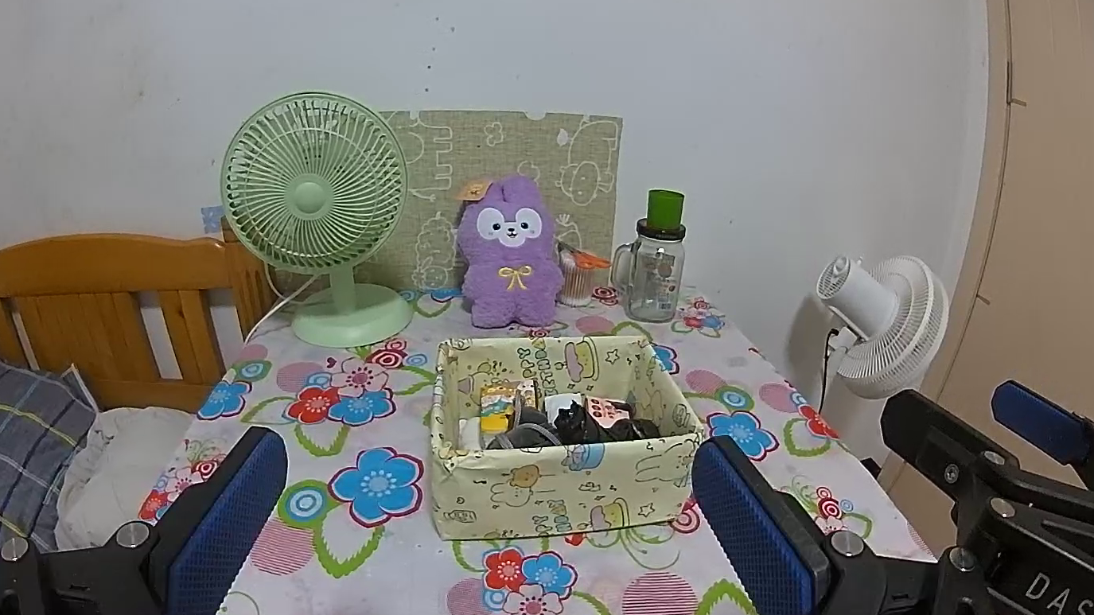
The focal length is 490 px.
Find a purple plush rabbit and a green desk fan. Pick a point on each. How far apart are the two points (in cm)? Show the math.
Purple plush rabbit: pixel (511, 254), depth ≈ 67.4 cm
Green desk fan: pixel (323, 230), depth ≈ 52.7 cm
Difference in the image plane ≈ 21.9 cm
Depth difference = 67.4 − 52.7 = 14.7 cm
Total distance = √(difference in the image plane² + depth difference²) = √(21.9² + 14.7²) = 26.4 cm
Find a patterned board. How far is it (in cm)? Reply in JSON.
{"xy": [562, 158], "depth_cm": 74.7}
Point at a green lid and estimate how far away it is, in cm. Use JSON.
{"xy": [664, 211], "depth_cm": 64.9}
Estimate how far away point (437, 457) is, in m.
0.31
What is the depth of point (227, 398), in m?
0.51
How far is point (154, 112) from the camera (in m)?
0.64
